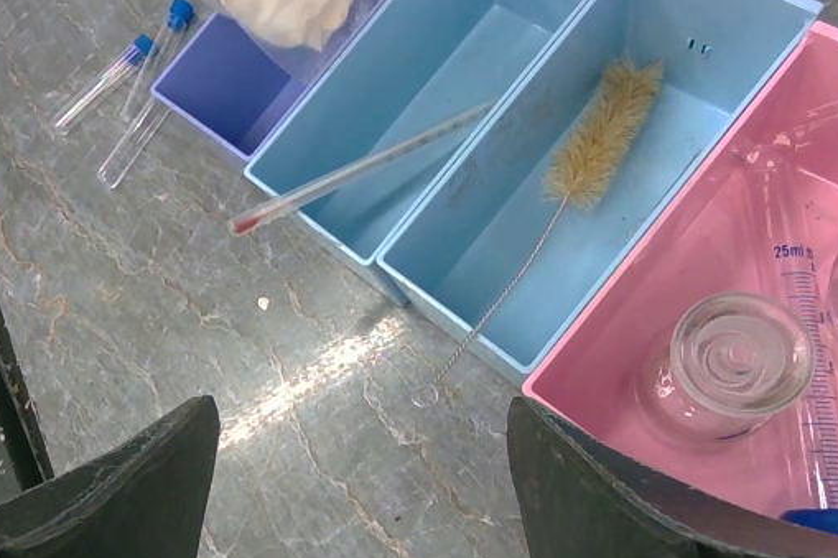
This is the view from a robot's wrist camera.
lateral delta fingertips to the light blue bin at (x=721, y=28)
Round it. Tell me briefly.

Taken left-right from the claw, the light blue bin at (x=721, y=28) is located 14 centimeters right.

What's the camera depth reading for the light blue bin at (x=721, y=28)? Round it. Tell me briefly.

Measured from the camera, the light blue bin at (x=721, y=28) is 26 centimeters away.

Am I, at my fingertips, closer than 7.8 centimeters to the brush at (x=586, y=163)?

No.

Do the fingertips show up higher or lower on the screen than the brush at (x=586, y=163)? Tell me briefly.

The fingertips are lower in the picture.

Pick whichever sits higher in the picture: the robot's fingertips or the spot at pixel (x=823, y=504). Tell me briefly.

In the picture, the robot's fingertips appear higher than the spot at pixel (x=823, y=504).

